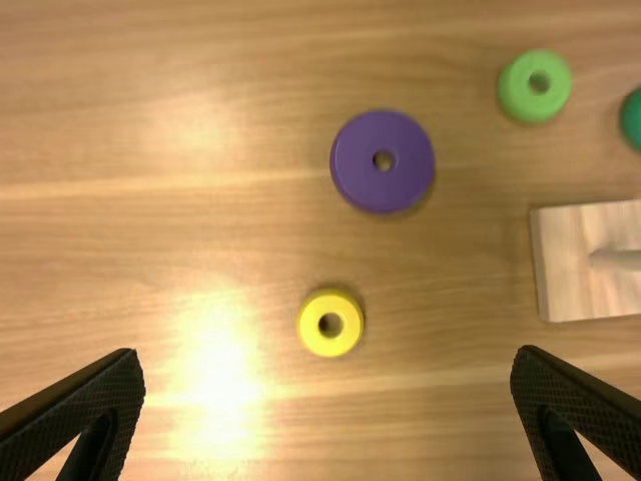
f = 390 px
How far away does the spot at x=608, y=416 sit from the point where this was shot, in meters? 0.061 meters
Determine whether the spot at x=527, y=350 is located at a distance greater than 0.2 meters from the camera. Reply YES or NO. NO
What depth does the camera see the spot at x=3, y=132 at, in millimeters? 293 millimeters
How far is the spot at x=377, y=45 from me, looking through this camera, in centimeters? 30.5 centimeters
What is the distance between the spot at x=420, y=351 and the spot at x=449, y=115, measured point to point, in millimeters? 184 millimeters
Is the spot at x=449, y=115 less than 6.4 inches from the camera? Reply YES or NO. NO
